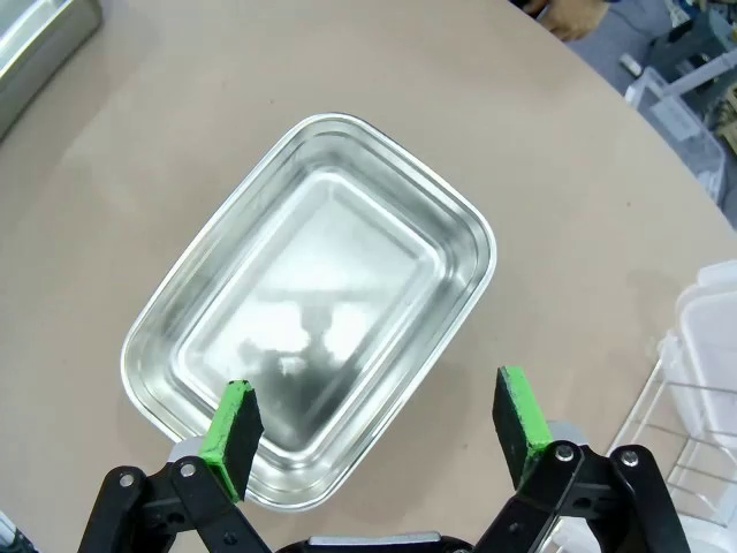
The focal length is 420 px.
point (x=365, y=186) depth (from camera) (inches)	10.2
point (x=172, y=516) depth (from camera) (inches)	3.4
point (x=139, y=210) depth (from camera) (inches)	9.4
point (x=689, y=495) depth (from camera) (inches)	10.9
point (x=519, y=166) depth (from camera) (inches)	10.8
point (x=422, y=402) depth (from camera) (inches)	10.0
